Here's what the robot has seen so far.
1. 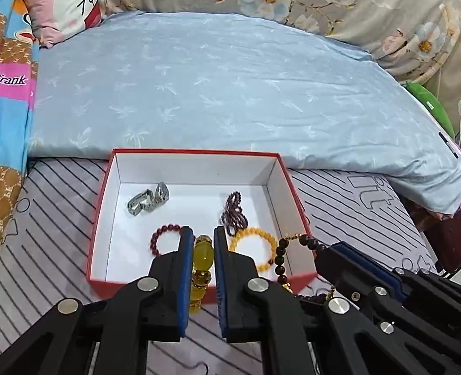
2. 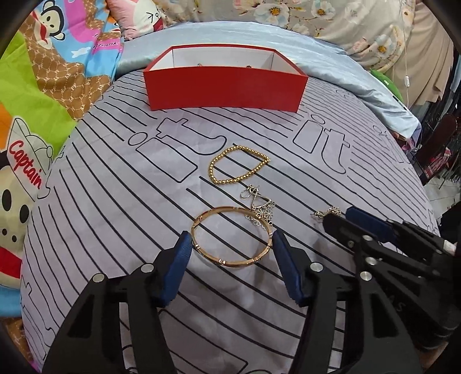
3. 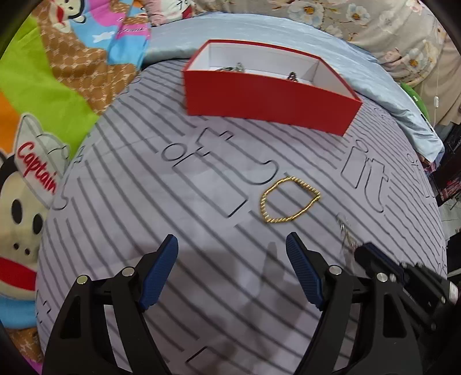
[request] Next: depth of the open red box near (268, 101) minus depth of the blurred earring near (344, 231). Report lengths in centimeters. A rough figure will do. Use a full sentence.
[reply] Taking the blurred earring near (344, 231) as the reference, the open red box near (268, 101) is farther away by 4 centimeters.
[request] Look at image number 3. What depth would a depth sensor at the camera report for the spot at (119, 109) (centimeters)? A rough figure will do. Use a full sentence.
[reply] The distance between the lens and the spot at (119, 109) is 22 centimeters.
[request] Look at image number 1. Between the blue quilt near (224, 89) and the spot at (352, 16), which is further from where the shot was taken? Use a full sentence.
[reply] Out of the spot at (352, 16) and the blue quilt near (224, 89), the one further from the camera is the spot at (352, 16).
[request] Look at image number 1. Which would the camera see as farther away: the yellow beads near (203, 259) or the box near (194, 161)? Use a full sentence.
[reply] Of the two, the yellow beads near (203, 259) and the box near (194, 161), the farther is the box.
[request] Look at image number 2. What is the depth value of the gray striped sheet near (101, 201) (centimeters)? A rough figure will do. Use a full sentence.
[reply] The gray striped sheet near (101, 201) appears at a camera distance of 14 centimeters.
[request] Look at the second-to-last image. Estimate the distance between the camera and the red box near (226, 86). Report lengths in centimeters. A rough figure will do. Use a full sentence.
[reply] The red box near (226, 86) sits 21 centimeters from the camera.
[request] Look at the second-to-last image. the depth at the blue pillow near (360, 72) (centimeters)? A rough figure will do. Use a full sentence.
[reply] Looking through the camera, the blue pillow near (360, 72) is about 58 centimeters away.
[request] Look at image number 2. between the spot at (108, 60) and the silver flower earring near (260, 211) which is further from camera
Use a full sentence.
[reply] Ranking the spot at (108, 60) and the silver flower earring near (260, 211) by depth, the farther comes out as the spot at (108, 60).
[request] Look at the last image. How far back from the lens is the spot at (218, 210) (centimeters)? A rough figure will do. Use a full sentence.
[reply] The camera sees the spot at (218, 210) at a depth of 15 centimeters.
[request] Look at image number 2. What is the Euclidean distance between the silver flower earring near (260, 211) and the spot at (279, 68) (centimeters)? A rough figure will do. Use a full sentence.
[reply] The vector from the silver flower earring near (260, 211) to the spot at (279, 68) has a length of 30 centimeters.
